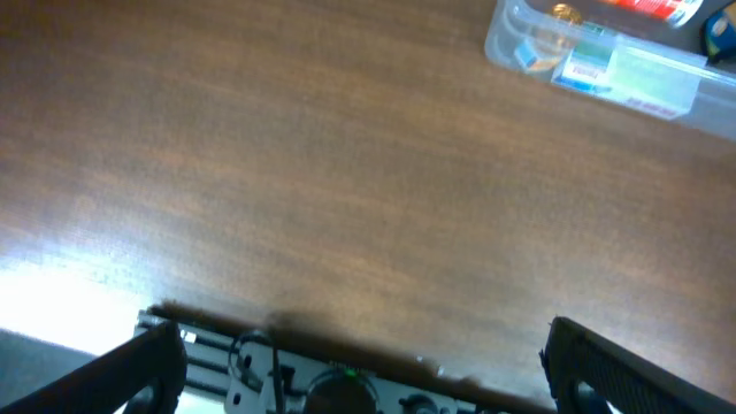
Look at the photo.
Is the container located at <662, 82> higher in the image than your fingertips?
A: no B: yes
B: yes
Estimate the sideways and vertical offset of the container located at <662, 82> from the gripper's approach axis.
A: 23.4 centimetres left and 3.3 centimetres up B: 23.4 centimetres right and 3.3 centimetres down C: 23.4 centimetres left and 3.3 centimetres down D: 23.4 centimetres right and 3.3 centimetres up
D: 23.4 centimetres right and 3.3 centimetres up
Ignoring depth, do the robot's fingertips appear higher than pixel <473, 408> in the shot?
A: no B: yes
B: yes
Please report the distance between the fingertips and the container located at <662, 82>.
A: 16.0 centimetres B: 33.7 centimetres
B: 33.7 centimetres
